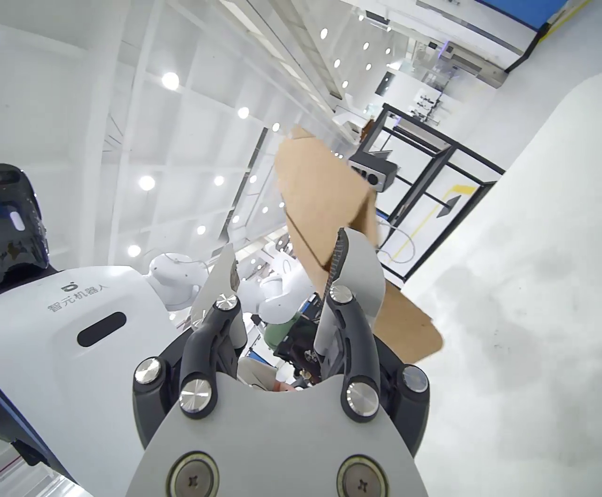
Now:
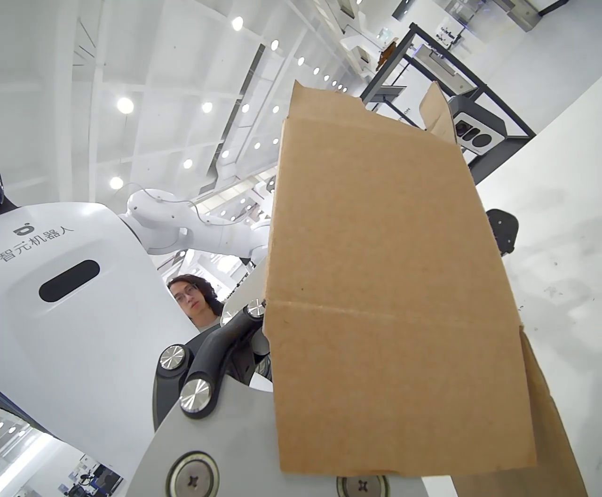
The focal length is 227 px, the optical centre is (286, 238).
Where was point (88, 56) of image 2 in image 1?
[116, 143]
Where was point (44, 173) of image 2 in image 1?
[68, 244]
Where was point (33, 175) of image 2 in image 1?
[57, 246]
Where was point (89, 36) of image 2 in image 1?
[119, 128]
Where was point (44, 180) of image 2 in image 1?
[67, 250]
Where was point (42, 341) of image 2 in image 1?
[74, 381]
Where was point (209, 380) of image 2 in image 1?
on the gripper
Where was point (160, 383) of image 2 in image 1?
on the gripper
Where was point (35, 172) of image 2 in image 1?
[59, 243]
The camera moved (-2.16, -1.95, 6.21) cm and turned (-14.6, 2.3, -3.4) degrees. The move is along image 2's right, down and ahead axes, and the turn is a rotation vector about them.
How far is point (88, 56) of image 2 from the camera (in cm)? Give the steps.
Match in image 1: (116, 143)
Lens distortion: too large to triangulate
Depth ≈ 189.9 cm
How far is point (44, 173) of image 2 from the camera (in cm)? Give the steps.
Match in image 1: (68, 244)
Lens distortion: too large to triangulate
Depth ≈ 217.5 cm
